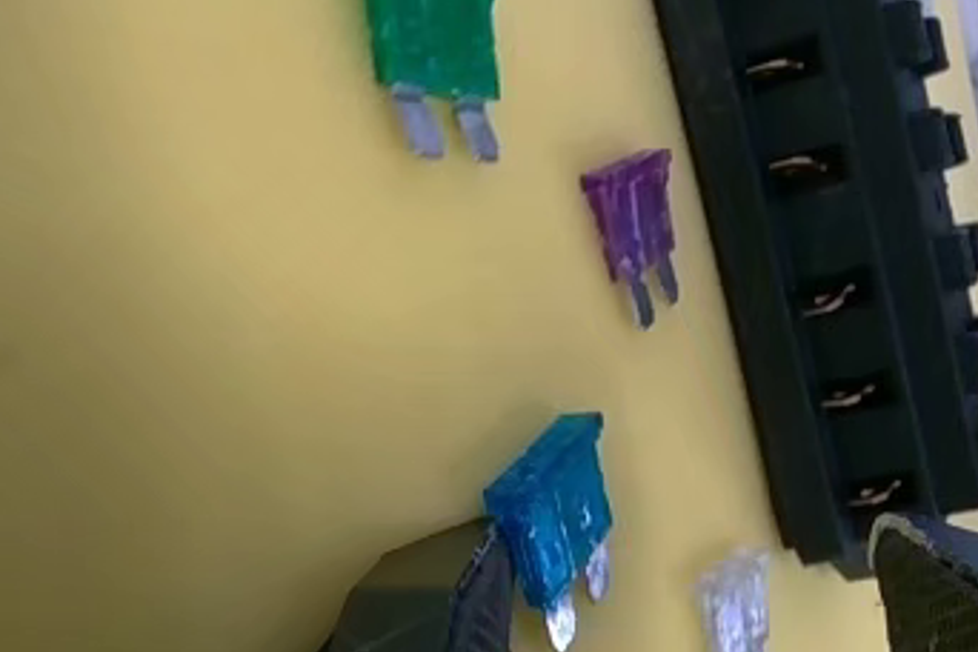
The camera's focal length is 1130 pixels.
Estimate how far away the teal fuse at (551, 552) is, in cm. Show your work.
Real span ~ 2.1 cm
Edges: (540, 436), (561, 649)
Span in the image = sqrt((561 - 540)**2 + (649 - 436)**2) = 214 px
Depth = focal length * real span / span in the image = 1130 * 2.1 / 214 = 11.1 cm
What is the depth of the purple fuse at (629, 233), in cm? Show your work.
Real span ~ 2.1 cm
Edges: (625, 160), (635, 322)
Span in the image = sqrt((635 - 625)**2 + (322 - 160)**2) = 162 px
Depth = focal length * real span / span in the image = 1130 * 2.1 / 162 = 14.6 cm
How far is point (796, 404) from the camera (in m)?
0.179
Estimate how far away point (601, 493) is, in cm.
11.9
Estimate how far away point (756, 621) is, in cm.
16.3
